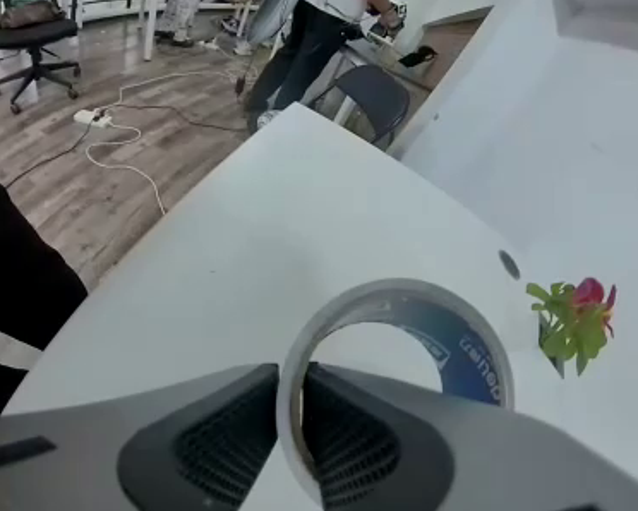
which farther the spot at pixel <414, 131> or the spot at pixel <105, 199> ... the spot at pixel <414, 131>
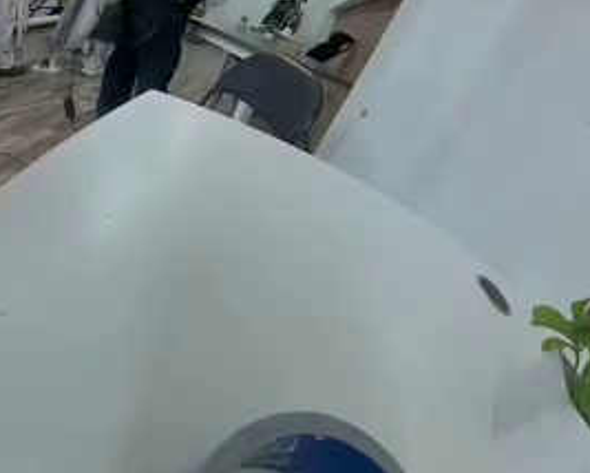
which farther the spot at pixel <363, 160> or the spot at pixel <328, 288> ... the spot at pixel <363, 160>
